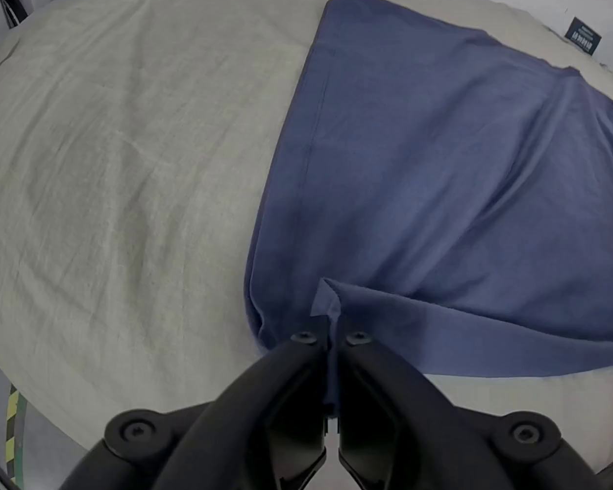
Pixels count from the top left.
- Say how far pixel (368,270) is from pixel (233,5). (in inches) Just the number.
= 14.5
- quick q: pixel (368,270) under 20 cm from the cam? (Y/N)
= Y.
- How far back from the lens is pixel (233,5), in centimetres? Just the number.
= 26.3
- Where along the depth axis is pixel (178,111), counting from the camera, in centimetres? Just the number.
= 18.3
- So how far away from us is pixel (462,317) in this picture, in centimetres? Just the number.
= 13.0
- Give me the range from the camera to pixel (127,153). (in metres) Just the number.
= 0.165
